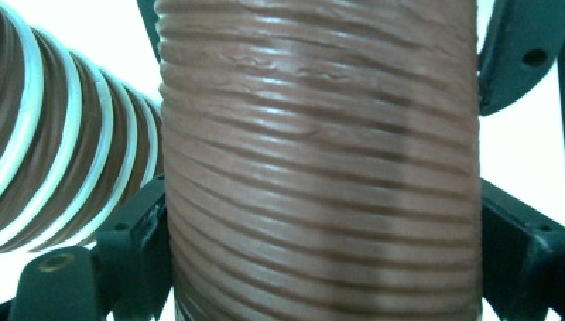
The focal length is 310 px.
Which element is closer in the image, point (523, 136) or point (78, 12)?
point (523, 136)

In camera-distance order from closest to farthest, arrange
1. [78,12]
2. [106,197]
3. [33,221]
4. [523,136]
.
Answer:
[33,221], [106,197], [523,136], [78,12]

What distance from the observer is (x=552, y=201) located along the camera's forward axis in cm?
14.1

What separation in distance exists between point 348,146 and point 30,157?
9.3cm

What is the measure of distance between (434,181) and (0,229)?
4.66 inches

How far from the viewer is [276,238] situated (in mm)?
49

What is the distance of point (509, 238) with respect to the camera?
60mm

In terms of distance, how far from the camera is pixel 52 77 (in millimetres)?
98

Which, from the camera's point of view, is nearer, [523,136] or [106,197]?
[106,197]

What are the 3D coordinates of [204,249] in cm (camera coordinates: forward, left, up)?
(5.6, 1.4, -1.6)

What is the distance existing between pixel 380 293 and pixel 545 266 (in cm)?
3.5

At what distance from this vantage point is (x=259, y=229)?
5.0 centimetres

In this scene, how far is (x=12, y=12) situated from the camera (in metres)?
0.10

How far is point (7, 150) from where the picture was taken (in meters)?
0.08

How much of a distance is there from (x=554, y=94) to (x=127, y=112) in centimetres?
20.1

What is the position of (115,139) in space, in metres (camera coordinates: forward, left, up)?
(0.119, 0.065, 0.008)

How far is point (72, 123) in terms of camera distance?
100 millimetres
